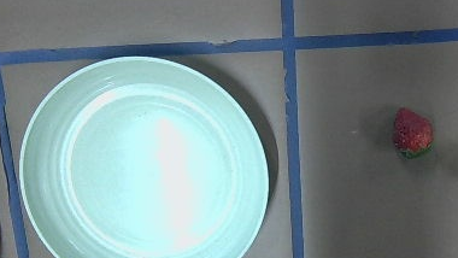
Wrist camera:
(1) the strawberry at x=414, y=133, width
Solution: That'd be about 3.1 cm.
